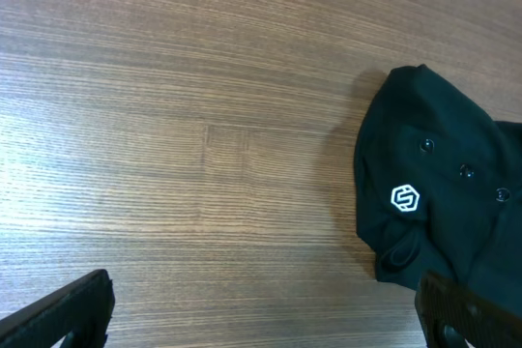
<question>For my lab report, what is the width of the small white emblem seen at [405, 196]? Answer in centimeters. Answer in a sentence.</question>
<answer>The small white emblem seen at [405, 196] is roughly 2.3 centimeters across.</answer>
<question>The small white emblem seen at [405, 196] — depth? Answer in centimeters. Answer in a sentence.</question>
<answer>The small white emblem seen at [405, 196] sits 27.3 centimeters from the camera.</answer>
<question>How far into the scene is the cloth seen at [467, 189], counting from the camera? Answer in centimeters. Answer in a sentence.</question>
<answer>Seen from the camera, the cloth seen at [467, 189] lies at a depth of 27.6 centimeters.</answer>
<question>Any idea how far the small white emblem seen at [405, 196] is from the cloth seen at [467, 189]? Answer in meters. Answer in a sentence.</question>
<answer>The segment joining the small white emblem seen at [405, 196] and the cloth seen at [467, 189] has a length of 0.057 meters.</answer>
